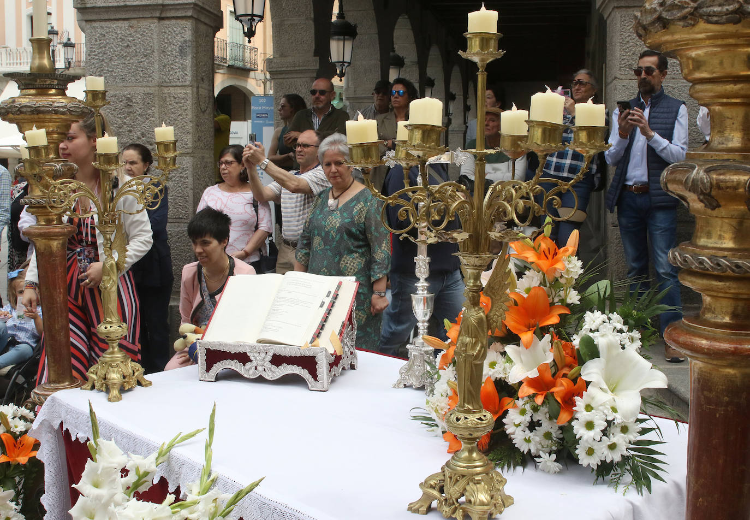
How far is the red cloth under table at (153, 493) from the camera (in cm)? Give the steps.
Opposite edges: (69, 493), (179, 490)
Actual size ≈ 34.6 cm
Apparent size = √((179 − 69)² + (493 − 490)²) = 110 px
Focal length ≈ 700 px
Distance from the camera = focal length × actual size ÷ apparent size = 700 × 34.6 ÷ 110 = 220.2 cm
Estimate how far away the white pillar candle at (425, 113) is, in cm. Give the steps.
Opposite edges: (409, 111), (442, 111)
Actual size ≈ 5.8 cm
Apparent size = 442 − 409 = 33 px
Distance from the camera = focal length × actual size ÷ apparent size = 700 × 5.8 ÷ 33 = 123.0 cm
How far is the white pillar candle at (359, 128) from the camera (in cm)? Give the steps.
Opposite edges: (345, 127), (377, 127)
Actual size ≈ 6.0 cm
Apparent size = 377 − 345 = 32 px
Distance from the camera = focal length × actual size ÷ apparent size = 700 × 6.0 ÷ 32 = 131.2 cm
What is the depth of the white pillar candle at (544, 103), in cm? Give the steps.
Opposite edges: (546, 86), (546, 122)
Actual size ≈ 6.1 cm
Apparent size = 122 − 86 = 36 px
Distance from the camera = focal length × actual size ÷ apparent size = 700 × 6.1 ÷ 36 = 118.6 cm
